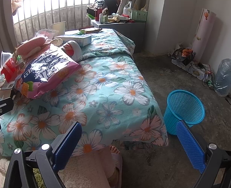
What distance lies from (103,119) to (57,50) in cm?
19.4

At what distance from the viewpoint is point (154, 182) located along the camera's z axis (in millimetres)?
471

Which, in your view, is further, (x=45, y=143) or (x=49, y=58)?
(x=49, y=58)

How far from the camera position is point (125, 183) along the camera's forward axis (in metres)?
0.48

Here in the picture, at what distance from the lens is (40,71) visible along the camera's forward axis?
0.20 metres

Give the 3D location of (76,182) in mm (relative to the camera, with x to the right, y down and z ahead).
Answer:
(-74, 157, 155)

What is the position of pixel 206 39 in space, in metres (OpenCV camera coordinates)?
(1.056, -0.644, 0.957)

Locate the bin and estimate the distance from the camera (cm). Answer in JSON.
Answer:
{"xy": [184, 111], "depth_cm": 71.1}

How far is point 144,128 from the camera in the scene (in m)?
0.22

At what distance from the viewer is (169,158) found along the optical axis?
1.848ft

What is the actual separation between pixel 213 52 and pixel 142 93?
1.50 metres

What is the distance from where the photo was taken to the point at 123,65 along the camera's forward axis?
32.5 centimetres

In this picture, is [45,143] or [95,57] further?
[95,57]

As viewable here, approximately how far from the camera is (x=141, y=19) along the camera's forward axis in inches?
44.97

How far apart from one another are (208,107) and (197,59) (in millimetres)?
670

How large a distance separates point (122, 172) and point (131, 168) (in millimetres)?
56

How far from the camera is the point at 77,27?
2.08 m

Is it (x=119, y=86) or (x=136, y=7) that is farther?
(x=136, y=7)
